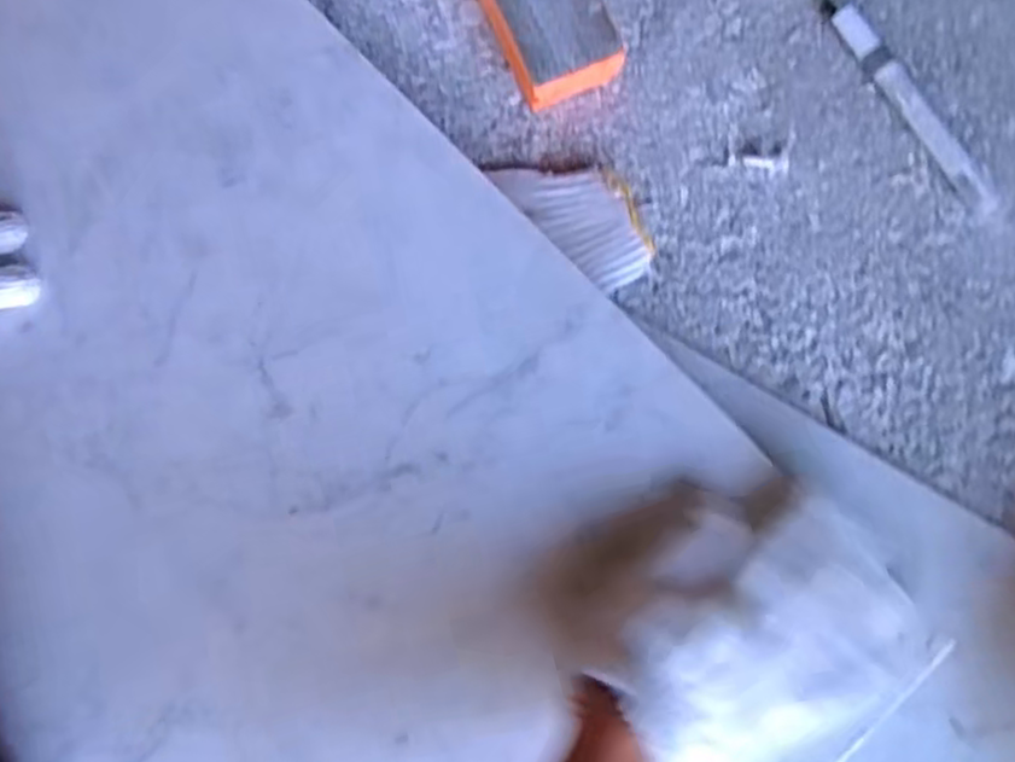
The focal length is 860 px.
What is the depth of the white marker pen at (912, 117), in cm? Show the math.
Opposite edges: (825, 0), (994, 212)
True span parallel to the image plane: about 16.0 cm
Span in pixels = sqrt((994 - 825)^2 + (212 - 0)^2) = 271 px
Distance = focal length * true span / span in pixels = 860 * 16.0 / 271 = 50.8 cm
